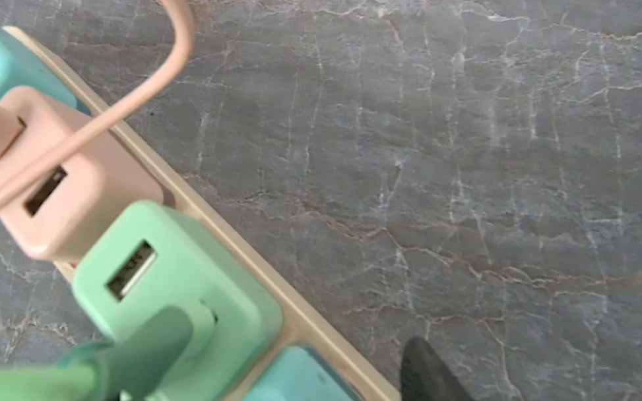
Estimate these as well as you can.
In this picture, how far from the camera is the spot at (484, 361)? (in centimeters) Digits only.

16.4

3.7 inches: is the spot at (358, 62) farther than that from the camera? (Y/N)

Y

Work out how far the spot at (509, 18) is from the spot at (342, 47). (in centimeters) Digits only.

6.5

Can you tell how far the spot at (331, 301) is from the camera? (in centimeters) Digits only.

16.7

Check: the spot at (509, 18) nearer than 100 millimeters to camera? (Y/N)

N

